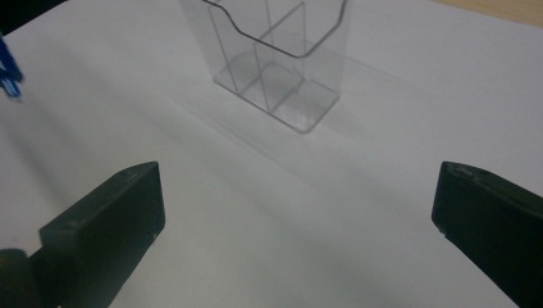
<question>Estimate how far from the lens the surface at 40,134 is.
1: 531 mm
2: 159 mm
3: 290 mm</question>
<answer>3</answer>
<question>Range to the surface at 462,279?
1: 173 mm
2: 97 mm
3: 311 mm</question>
<answer>1</answer>
<question>Find out if the surface at 292,285 is farther than 430 mm from the camera
1: No
2: Yes</question>
<answer>1</answer>
<question>The surface at 218,272 — depth?
1: 195 mm
2: 385 mm</question>
<answer>1</answer>
<question>Of the surface at 55,158 and the surface at 283,93, which sits deeper in the scene?
1: the surface at 283,93
2: the surface at 55,158</question>
<answer>2</answer>
<question>Give me the depth of the surface at 150,285.
1: 196 mm
2: 132 mm</question>
<answer>1</answer>
